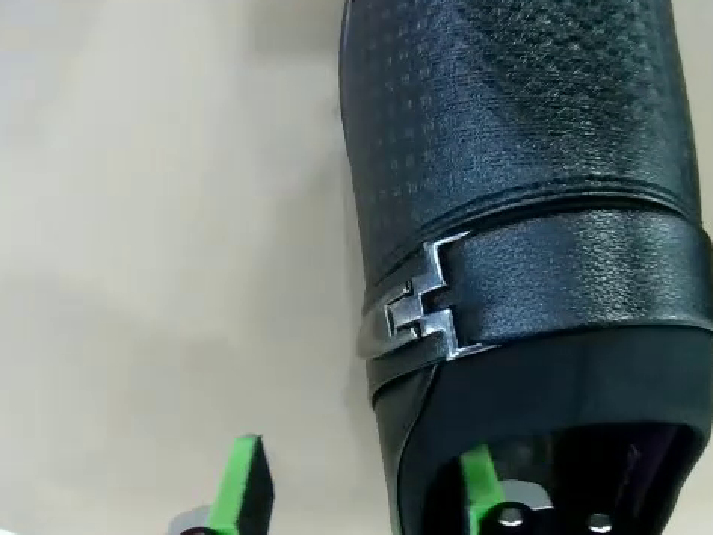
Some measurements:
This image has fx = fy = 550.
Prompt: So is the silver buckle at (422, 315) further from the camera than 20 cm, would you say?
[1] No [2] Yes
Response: 1

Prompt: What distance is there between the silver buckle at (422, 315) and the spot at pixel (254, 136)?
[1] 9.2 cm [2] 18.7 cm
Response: 1

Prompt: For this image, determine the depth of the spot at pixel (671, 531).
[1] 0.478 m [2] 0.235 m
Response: 2

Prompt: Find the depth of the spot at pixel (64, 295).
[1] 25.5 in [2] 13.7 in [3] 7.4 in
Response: 3

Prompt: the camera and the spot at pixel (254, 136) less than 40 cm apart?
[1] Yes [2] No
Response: 1

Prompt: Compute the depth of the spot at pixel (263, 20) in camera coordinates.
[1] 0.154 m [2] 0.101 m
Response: 1

